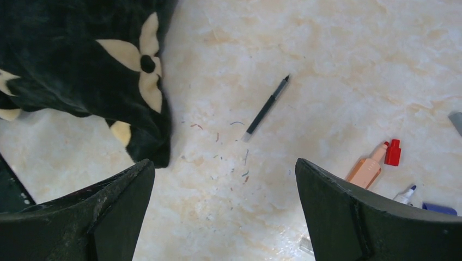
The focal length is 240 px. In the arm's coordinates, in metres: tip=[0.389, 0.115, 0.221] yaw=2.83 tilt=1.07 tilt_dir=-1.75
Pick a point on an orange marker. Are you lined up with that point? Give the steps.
Orange marker: at (364, 173)
Spot straight below the gripper: (259, 171)
Error right in the image ≈ 0.136 m
Error up in the image ≈ -0.005 m
Image right, in the arm's axes = (cos(yaw), sin(yaw)) = (cos(2.83), sin(2.83)) = (-0.952, 0.307)
Image up, in the arm's axes = (-sin(yaw), cos(yaw)) = (-0.307, -0.952)
Move = error right * image right + error up * image up = 0.136 * (-0.952, 0.307) + (-0.005) * (-0.307, -0.952) = (-0.128, 0.047) m
Target = tip + move = (0.389, 0.115) + (-0.128, 0.047) = (0.261, 0.162) m
Length of the move = sqrt((-0.128)^2 + 0.047^2) = 0.136 m
Lined up (within 0.02 m)? 0.136 >= 0.02, so no
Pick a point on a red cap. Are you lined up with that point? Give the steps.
Red cap: at (393, 150)
Spot straight below the gripper: (259, 171)
Error right in the image ≈ 0.173 m
Error up in the image ≈ 0.024 m
Image right, in the arm's axes = (cos(yaw), sin(yaw)) = (cos(2.83), sin(2.83)) = (-0.952, 0.307)
Image up, in the arm's axes = (-sin(yaw), cos(yaw)) = (-0.307, -0.952)
Move = error right * image right + error up * image up = 0.173 * (-0.952, 0.307) + 0.024 * (-0.307, -0.952) = (-0.172, 0.030) m
Target = tip + move = (0.389, 0.115) + (-0.172, 0.030) = (0.217, 0.145) m
Length of the move = sqrt((-0.172)^2 + 0.030^2) = 0.175 m
Lined up (within 0.02 m)? 0.175 >= 0.02, so no
